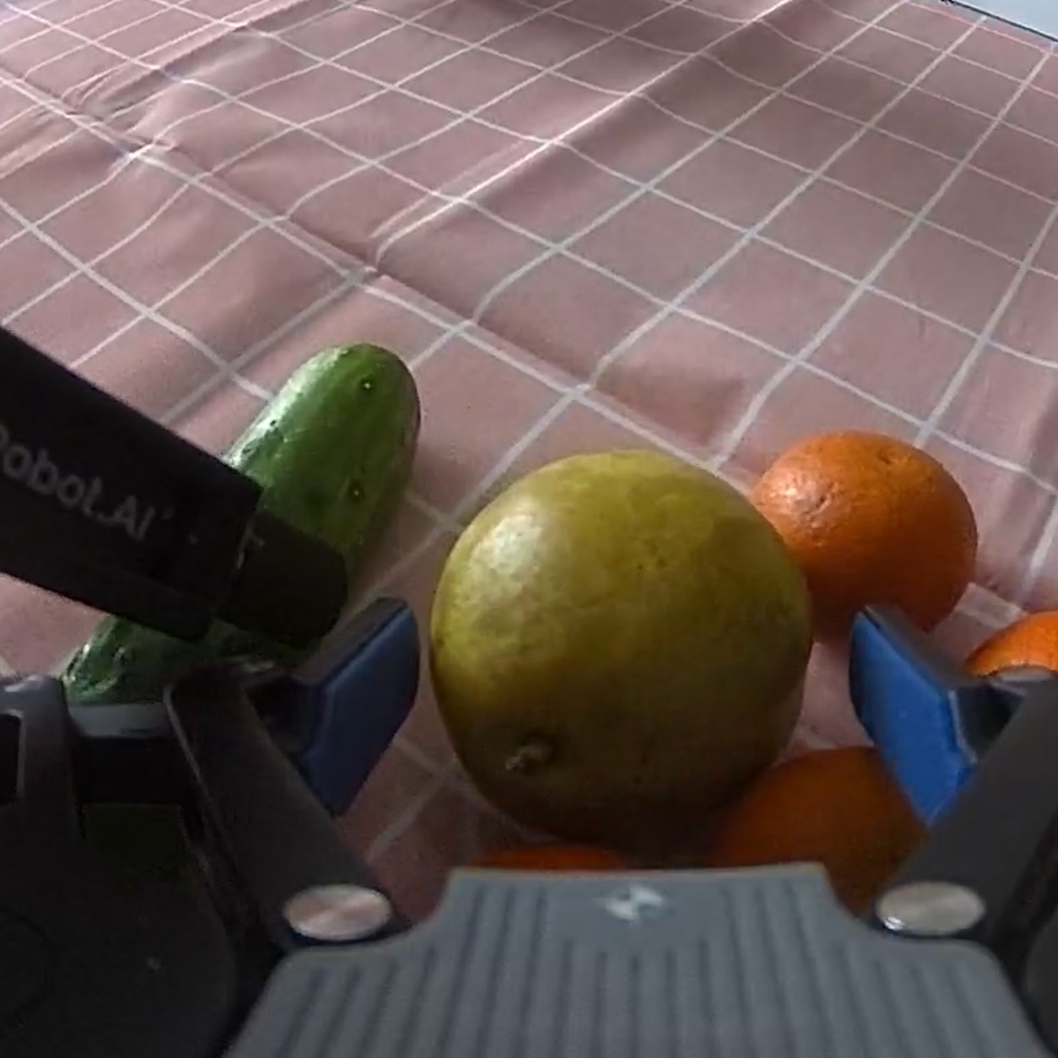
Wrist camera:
- in this photo, which way does the cucumber have to slide to end up at the yellow fruit near (x=619, y=631): right or left?
- right
- Does the cucumber need to move down or up in the image so that it reaches the yellow fruit near (x=619, y=631)?
- down
- Robot gripper fingers open to 100mm: is the yellow fruit near (x=619, y=631) too wide to fit between them? (Y/N)
- N
